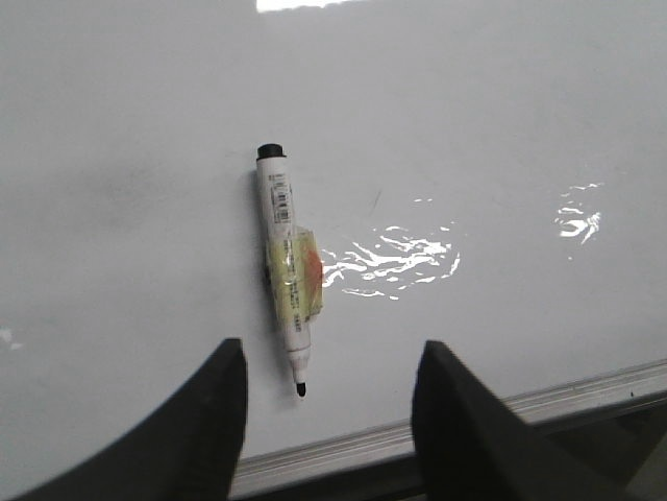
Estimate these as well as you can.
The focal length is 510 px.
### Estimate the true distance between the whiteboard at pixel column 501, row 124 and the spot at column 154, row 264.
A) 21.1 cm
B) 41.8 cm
A

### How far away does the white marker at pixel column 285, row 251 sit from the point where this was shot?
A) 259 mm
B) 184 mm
A

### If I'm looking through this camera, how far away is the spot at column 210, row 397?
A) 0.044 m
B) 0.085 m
B

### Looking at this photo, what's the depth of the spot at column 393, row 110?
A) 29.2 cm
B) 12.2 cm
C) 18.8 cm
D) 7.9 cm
A

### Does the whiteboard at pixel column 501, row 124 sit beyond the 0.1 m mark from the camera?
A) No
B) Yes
B

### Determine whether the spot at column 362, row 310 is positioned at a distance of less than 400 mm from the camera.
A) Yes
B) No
A

